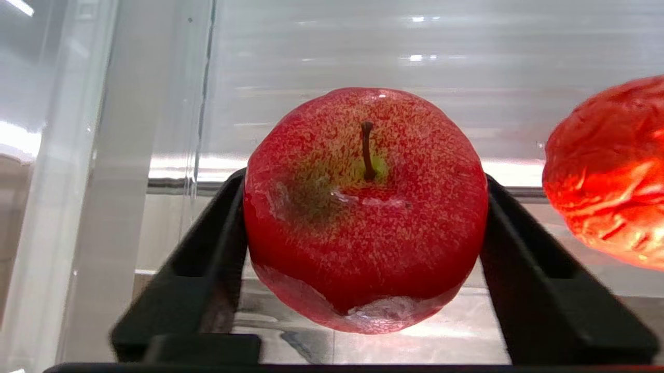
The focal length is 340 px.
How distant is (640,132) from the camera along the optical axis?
10.6 centimetres

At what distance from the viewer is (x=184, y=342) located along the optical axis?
58 millimetres

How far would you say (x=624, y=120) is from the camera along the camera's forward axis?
0.111 meters

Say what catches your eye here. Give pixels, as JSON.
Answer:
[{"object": "apple", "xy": [365, 207]}]

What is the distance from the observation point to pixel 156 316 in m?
0.064

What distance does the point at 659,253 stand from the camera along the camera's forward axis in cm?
11.1

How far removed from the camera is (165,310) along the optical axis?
6.5 cm

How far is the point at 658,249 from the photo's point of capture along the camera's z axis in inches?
4.33

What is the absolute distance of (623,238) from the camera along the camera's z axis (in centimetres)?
11.6
